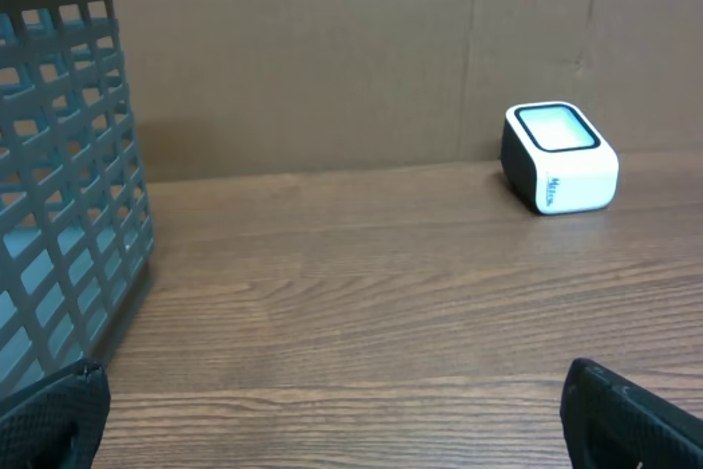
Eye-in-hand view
the teal basket at (47,235) is the destination; in depth from the camera, the white barcode scanner goes closer
In image terms, the vertical direction the white barcode scanner must move to reach the teal basket at (47,235) is down.
The side of the image the teal basket at (47,235) must move toward to reach the white barcode scanner is the right.
